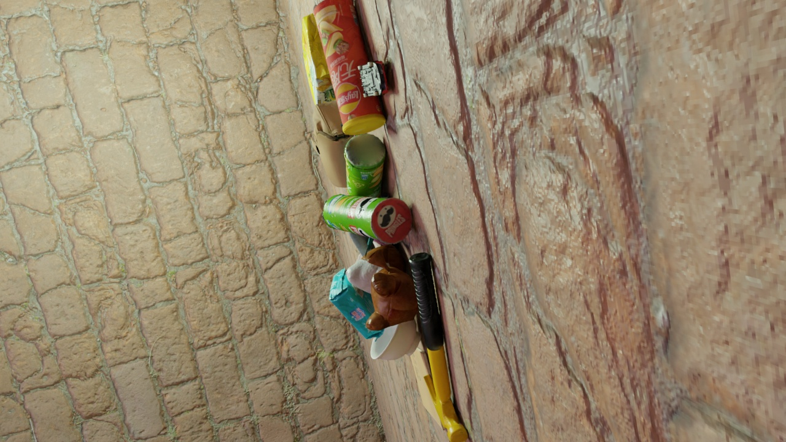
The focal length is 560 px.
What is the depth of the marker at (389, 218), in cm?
107.3
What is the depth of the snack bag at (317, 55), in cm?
136.2
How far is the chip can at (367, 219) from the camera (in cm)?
96.6
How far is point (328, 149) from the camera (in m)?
1.28
